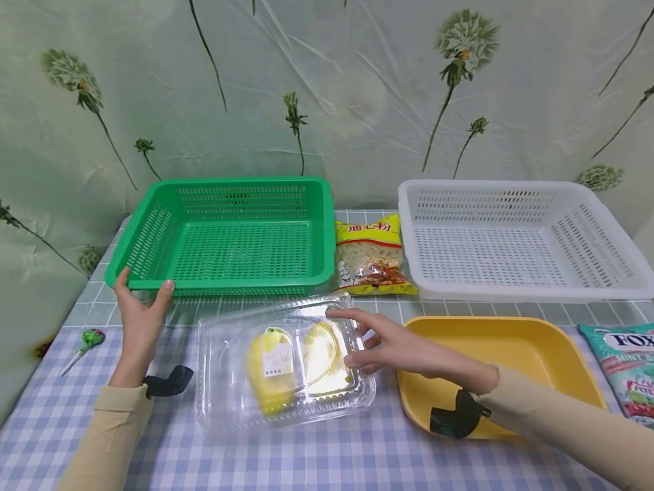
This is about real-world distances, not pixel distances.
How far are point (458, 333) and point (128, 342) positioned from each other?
44.7 centimetres

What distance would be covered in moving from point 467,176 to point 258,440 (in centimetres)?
61.6

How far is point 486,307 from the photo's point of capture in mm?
554

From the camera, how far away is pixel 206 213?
0.721 meters

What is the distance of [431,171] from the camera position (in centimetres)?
64.6

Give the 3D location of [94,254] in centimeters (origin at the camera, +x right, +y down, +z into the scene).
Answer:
(-47.1, 2.0, 63.2)

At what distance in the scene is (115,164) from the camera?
0.633m

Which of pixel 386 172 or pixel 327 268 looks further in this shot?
pixel 386 172

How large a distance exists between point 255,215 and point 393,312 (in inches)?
15.93

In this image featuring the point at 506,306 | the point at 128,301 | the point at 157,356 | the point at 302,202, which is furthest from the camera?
the point at 302,202

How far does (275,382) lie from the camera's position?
1.317ft

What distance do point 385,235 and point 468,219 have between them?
18.3cm

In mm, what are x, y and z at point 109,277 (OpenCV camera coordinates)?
(-324, 52, 467)

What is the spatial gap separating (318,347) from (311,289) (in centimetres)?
13.2

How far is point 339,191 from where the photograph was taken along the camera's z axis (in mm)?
704

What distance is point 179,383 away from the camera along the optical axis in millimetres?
414

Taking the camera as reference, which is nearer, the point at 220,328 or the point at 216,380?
the point at 216,380

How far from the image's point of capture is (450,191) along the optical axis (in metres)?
0.623

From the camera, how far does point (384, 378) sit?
476mm

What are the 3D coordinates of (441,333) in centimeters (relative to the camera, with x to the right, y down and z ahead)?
(16.6, 14.1, 46.7)

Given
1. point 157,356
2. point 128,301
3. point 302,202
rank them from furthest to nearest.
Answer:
point 302,202, point 157,356, point 128,301

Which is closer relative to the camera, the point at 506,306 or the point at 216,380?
the point at 216,380

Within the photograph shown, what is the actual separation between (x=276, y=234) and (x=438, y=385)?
41.3 centimetres
